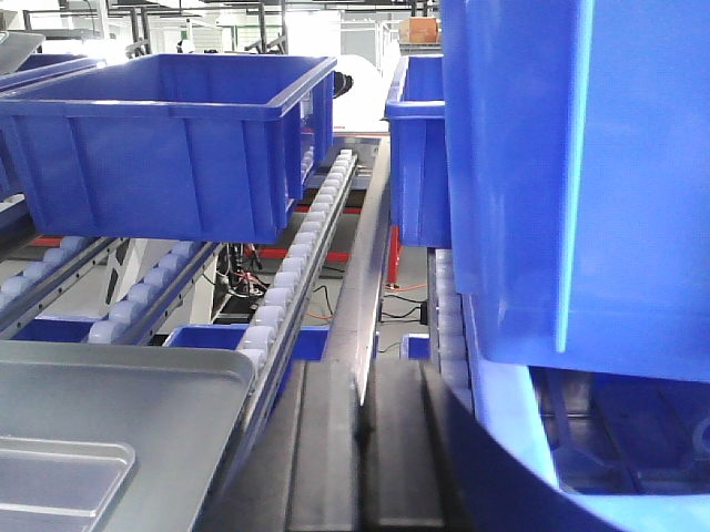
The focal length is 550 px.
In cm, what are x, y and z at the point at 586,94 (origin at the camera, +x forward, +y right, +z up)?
(20.4, 8.7, 5.7)

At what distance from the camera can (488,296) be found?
25.9 centimetres

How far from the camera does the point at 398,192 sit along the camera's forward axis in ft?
1.930

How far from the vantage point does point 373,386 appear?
0.100 meters

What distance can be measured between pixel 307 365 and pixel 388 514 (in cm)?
4.2

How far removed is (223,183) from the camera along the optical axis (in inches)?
24.83

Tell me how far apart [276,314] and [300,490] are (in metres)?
0.447

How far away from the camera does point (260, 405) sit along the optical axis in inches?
17.13

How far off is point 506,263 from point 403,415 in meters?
0.161

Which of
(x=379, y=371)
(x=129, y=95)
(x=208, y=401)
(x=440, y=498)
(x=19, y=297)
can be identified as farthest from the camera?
(x=129, y=95)

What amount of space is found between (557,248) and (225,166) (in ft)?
1.519

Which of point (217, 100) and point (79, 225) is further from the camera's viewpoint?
point (217, 100)

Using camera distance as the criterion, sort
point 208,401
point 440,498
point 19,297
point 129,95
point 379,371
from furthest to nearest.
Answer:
point 129,95 > point 19,297 > point 208,401 > point 379,371 > point 440,498

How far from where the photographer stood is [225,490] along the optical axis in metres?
0.074

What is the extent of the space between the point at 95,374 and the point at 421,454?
0.412m

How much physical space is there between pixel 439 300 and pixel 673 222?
13.51 inches

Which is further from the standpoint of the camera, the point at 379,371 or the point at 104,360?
the point at 104,360

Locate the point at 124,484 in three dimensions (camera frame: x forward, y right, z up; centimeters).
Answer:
(33.1, -13.8, -14.4)

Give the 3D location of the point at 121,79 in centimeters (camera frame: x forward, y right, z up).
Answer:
(91.3, -38.6, 28.0)

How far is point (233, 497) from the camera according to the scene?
7.2 cm

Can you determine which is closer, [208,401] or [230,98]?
[208,401]

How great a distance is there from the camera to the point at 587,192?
0.222m

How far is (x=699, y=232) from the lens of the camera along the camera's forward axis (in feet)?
0.667
